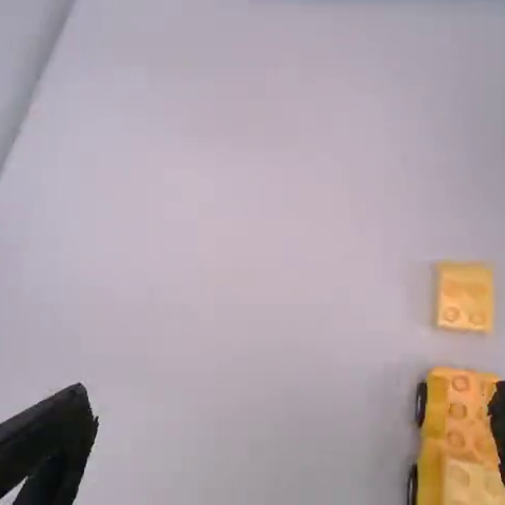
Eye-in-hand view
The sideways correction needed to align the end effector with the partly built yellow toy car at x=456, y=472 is 0.086 m right.
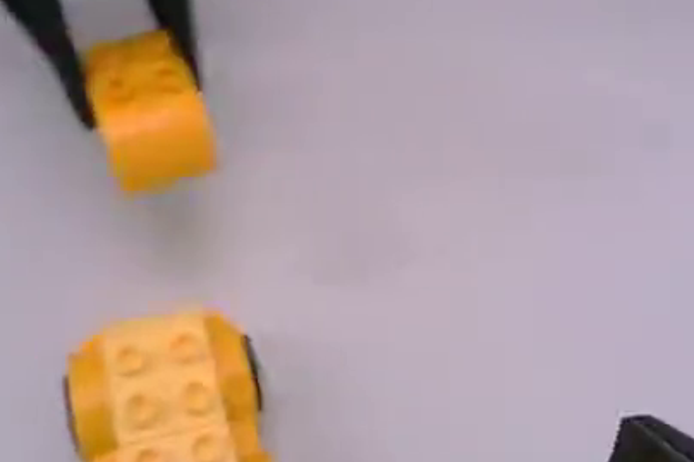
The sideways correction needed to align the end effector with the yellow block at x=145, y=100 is 0.044 m left.
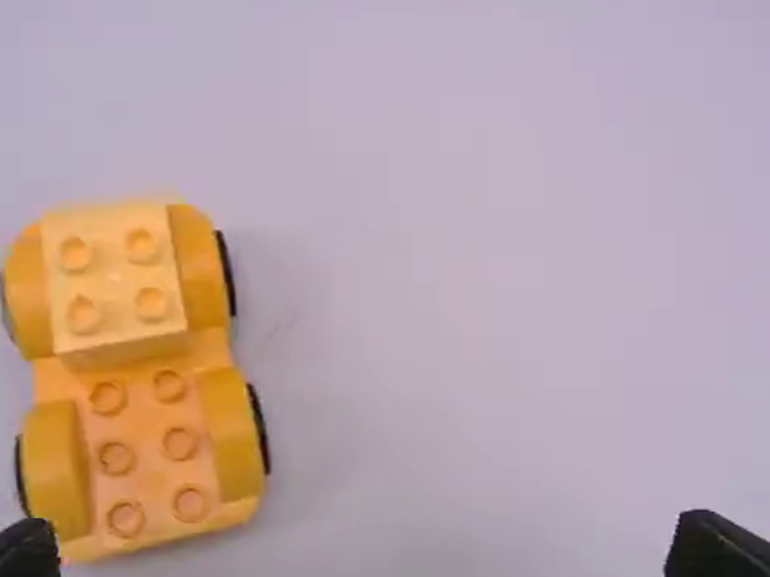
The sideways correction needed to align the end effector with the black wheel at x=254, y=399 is 0.030 m left.
